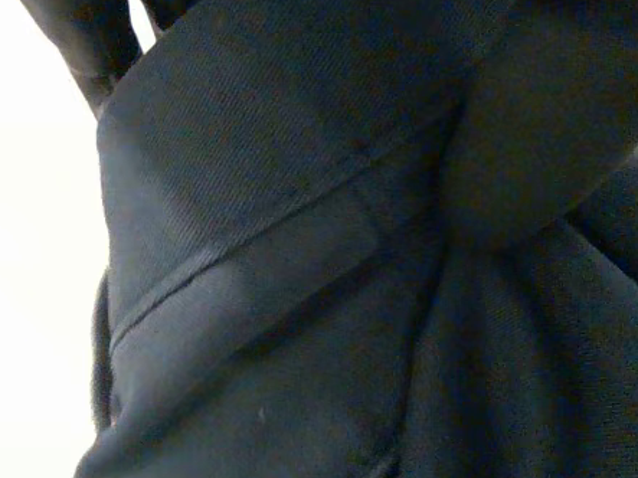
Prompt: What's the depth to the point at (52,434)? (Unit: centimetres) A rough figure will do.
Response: approx. 50 centimetres

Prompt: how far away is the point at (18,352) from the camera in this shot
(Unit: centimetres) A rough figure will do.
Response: approx. 51 centimetres

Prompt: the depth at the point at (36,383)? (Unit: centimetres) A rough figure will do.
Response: approx. 51 centimetres

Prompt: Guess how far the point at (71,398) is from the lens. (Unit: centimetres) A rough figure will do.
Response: approx. 50 centimetres

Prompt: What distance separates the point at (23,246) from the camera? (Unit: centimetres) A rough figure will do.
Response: approx. 53 centimetres

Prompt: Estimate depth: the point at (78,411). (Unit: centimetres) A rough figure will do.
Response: approx. 50 centimetres

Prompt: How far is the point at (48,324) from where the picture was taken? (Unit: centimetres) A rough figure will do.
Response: approx. 52 centimetres

